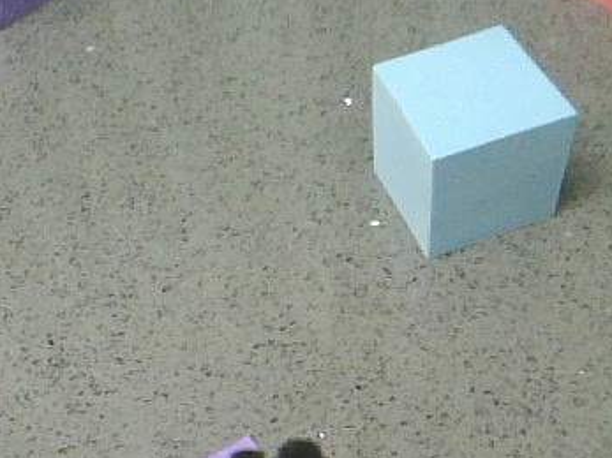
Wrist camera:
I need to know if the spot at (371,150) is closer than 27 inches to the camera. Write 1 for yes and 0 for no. 1
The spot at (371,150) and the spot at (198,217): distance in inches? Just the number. 3.5
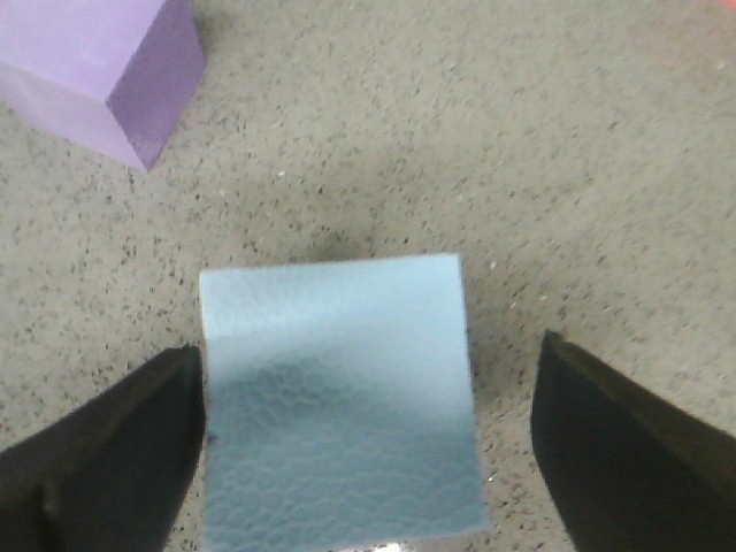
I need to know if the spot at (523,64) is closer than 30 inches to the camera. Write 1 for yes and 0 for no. 1
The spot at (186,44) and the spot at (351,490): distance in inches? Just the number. 8.0
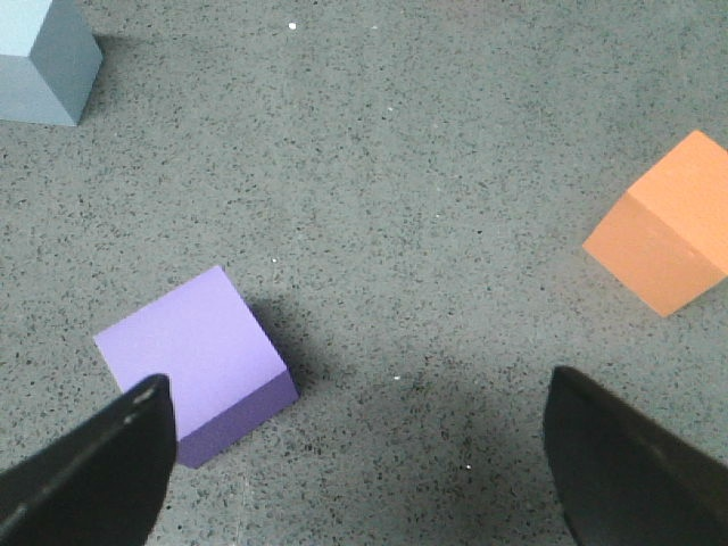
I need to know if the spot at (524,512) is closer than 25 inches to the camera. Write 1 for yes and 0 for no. 1
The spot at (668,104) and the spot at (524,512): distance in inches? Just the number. 11.1
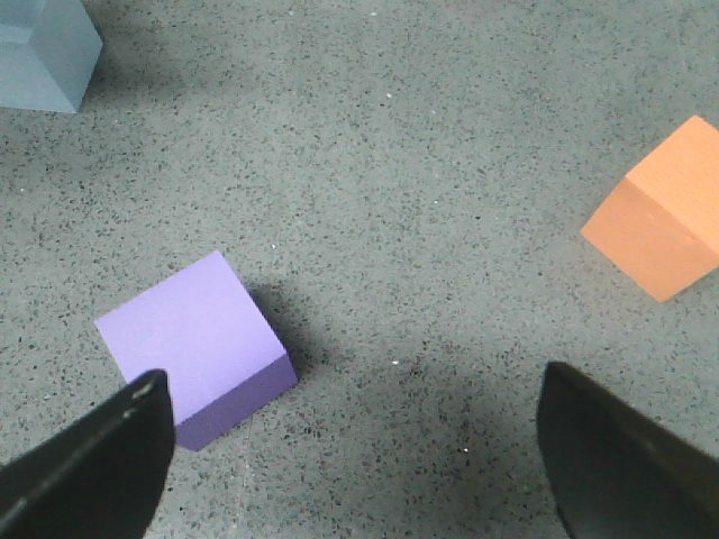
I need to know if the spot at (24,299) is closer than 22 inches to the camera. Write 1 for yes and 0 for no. 1
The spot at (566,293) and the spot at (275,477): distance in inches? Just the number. 7.3
